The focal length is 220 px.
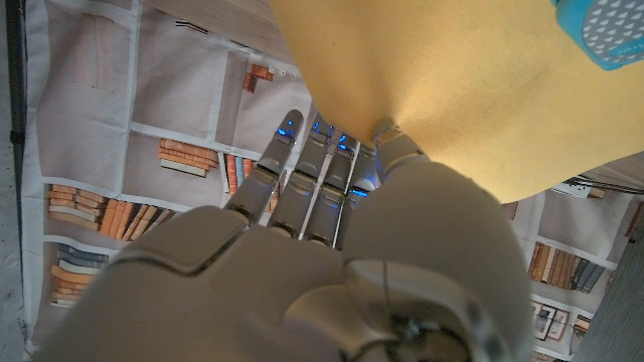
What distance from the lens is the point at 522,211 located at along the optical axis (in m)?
0.599

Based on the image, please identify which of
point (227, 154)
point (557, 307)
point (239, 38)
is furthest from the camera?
point (557, 307)

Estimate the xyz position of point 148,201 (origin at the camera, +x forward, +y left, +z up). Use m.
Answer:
(0.514, 0.409, -0.027)

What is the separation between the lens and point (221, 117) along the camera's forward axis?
19.26 inches

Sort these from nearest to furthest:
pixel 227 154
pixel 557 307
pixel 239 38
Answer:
1. pixel 239 38
2. pixel 227 154
3. pixel 557 307

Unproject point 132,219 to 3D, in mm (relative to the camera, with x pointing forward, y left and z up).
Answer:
(520, 450, -66)

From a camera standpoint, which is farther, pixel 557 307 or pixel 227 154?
pixel 557 307

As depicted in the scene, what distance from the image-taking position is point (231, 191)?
1.721 ft

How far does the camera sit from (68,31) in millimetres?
436

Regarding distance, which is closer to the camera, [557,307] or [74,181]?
[74,181]

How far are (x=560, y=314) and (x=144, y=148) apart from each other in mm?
1159

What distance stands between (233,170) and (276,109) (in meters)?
0.161

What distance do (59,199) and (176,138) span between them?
11.71 inches

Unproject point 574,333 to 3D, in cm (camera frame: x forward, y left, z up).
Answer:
(65.4, -72.6, -39.1)

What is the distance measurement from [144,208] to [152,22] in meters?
0.364

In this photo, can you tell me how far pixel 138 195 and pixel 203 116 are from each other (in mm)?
229

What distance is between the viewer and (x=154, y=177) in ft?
1.655

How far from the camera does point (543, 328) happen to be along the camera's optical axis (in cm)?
64.4

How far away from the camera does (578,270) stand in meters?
0.635

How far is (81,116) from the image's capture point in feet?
1.539

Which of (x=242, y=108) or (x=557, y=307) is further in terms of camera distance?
(x=557, y=307)

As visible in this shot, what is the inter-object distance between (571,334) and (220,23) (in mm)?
1149

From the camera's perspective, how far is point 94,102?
466 millimetres
